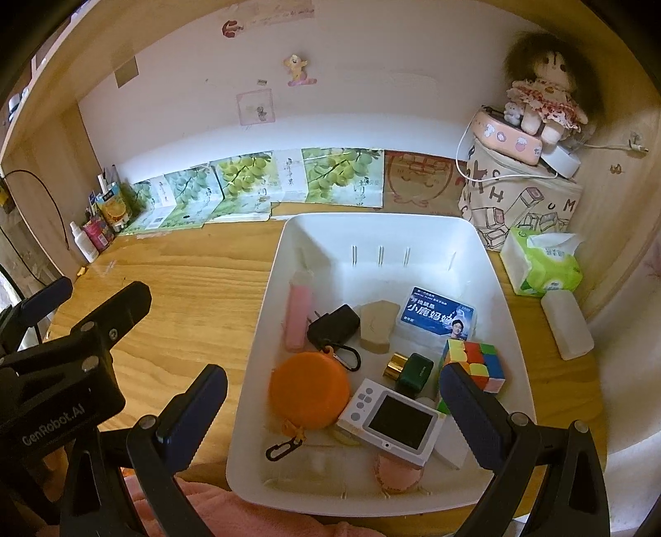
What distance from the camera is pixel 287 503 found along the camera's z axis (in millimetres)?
141

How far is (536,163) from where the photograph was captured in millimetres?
274

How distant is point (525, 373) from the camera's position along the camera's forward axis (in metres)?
0.17

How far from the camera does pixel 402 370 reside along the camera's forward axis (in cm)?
24.0

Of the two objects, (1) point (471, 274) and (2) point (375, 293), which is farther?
(2) point (375, 293)

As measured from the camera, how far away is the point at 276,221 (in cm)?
46.4

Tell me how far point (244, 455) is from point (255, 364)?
80 mm

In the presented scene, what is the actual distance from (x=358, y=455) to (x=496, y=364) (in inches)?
6.33

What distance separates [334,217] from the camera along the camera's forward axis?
0.31 meters

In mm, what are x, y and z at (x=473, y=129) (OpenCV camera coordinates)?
(232, -271, 322)

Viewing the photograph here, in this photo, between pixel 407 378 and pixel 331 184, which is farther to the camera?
pixel 331 184

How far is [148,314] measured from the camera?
346 millimetres

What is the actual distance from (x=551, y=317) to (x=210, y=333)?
50.4 cm

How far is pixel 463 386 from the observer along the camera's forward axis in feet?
0.27

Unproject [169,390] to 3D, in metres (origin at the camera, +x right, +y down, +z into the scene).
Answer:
(-0.221, 0.133, 0.270)

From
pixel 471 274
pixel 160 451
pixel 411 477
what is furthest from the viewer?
pixel 471 274

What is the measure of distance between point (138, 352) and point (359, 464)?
35.0 cm
